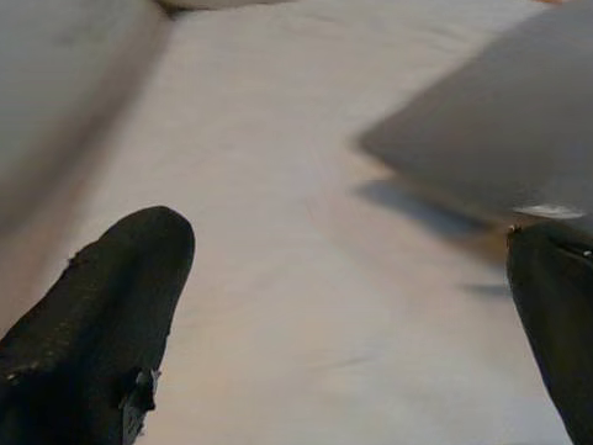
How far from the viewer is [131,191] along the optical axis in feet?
1.85

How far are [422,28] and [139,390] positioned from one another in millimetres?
901

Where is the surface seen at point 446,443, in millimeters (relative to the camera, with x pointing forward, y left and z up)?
(311, -93, -136)

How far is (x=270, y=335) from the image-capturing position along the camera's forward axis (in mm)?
377

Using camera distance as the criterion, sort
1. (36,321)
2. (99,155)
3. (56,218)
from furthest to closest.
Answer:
(99,155) → (56,218) → (36,321)

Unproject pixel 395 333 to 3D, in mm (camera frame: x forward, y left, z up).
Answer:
(363, -71, -80)

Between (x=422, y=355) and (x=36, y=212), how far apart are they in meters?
0.40

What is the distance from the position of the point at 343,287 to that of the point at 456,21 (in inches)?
26.12

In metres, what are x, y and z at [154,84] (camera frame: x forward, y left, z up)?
(0.829, 0.235, 0.229)

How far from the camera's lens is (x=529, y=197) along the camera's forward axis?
0.33m

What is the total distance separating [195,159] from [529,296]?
0.54 meters

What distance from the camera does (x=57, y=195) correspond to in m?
0.54

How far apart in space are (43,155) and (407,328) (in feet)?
1.34

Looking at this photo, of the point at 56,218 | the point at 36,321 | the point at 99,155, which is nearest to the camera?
the point at 36,321

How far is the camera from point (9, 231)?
466 mm

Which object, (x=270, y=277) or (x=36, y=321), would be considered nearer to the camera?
(x=36, y=321)

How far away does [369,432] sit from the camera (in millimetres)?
319

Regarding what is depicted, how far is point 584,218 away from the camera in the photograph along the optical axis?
0.31 metres

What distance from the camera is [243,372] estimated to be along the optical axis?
1.169ft

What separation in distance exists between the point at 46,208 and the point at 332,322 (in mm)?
329

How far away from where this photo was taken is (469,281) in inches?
15.26

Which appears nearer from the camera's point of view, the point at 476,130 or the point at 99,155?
the point at 476,130

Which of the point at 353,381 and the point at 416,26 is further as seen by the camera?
the point at 416,26
